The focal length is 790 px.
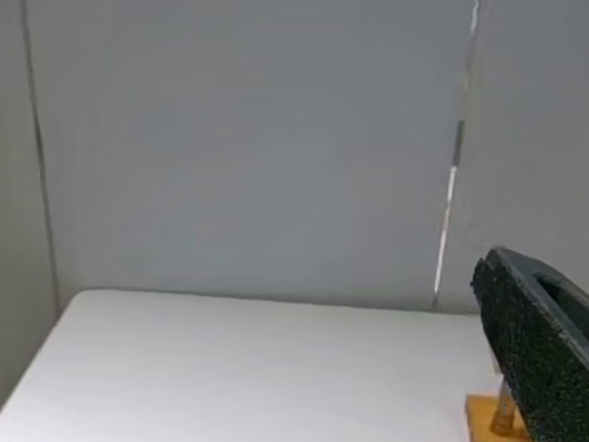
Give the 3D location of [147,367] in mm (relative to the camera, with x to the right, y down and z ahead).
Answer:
(-137, 137, 719)

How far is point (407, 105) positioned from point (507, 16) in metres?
0.106

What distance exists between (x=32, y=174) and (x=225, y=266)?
229 mm

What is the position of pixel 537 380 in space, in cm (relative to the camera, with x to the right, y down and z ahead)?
(3.3, 2.3, 11.8)

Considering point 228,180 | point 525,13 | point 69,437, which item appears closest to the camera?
point 69,437

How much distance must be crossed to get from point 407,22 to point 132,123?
266mm

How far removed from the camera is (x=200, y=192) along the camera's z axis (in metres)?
0.812

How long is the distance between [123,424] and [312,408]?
162 mm

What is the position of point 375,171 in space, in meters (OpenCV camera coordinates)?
(0.073, -0.046, 0.801)

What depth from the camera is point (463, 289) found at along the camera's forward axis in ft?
2.803

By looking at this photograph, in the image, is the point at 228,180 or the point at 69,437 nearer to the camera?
the point at 69,437

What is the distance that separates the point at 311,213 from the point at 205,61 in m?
0.187

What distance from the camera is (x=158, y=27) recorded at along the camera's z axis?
2.410 feet

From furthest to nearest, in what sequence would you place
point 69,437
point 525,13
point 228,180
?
point 228,180, point 525,13, point 69,437

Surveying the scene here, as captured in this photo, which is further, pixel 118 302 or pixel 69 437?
pixel 118 302

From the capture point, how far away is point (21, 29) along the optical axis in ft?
2.409

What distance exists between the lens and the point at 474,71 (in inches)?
29.86

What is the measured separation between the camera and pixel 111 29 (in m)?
0.735

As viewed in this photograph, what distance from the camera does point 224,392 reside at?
69.0cm

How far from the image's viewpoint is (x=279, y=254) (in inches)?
33.14

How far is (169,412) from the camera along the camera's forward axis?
0.661 metres

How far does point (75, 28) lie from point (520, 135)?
0.420 metres

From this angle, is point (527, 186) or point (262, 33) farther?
point (527, 186)
